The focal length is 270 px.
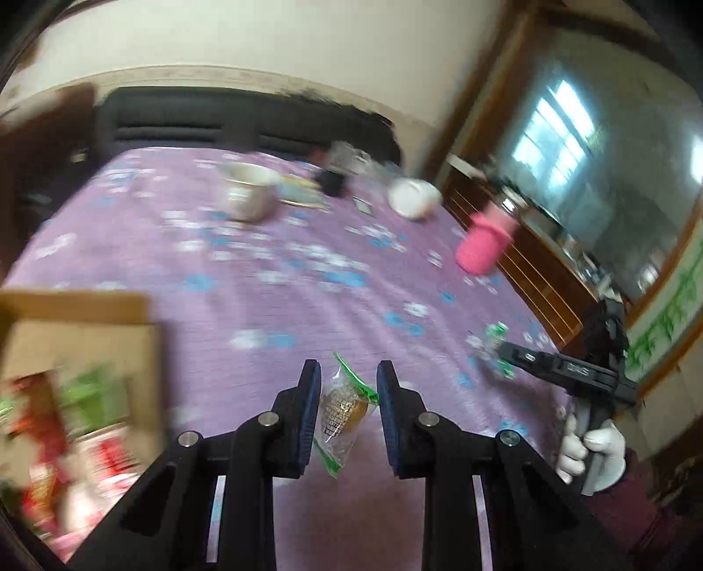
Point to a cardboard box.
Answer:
[84, 338]

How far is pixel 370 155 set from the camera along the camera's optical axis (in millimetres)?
1420

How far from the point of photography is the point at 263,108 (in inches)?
42.74

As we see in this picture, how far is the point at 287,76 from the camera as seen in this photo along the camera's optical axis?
3.737ft

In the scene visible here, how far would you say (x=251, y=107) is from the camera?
1.056 m

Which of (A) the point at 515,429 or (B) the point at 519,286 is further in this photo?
(B) the point at 519,286

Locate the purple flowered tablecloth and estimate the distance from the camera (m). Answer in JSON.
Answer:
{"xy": [273, 308], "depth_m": 0.271}

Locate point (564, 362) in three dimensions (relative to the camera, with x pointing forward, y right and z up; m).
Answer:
(0.194, 0.209, -0.063)

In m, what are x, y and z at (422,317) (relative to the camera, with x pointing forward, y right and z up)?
(0.350, 0.098, -0.027)

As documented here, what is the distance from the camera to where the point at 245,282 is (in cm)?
27.9

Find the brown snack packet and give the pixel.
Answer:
(341, 411)

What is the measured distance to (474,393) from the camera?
284 millimetres

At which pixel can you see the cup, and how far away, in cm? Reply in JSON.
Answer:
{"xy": [248, 196], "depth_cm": 32.2}

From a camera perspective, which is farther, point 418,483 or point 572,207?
point 572,207

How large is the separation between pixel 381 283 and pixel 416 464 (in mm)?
316

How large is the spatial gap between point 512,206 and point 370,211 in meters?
0.285

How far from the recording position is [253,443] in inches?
2.55

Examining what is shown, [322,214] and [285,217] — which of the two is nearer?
[285,217]

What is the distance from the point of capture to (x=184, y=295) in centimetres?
23.5

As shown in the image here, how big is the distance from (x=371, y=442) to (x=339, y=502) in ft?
0.197

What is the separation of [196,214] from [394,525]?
0.428 metres
